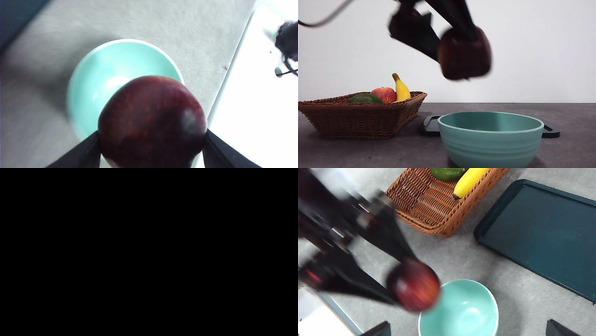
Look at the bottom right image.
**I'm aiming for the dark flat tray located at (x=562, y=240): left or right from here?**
Right.

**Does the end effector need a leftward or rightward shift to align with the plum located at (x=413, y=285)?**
Left.

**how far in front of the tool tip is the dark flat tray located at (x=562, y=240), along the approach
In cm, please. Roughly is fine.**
About 29 centimetres.

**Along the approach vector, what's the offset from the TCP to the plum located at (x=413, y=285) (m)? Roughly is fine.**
About 0.10 metres.

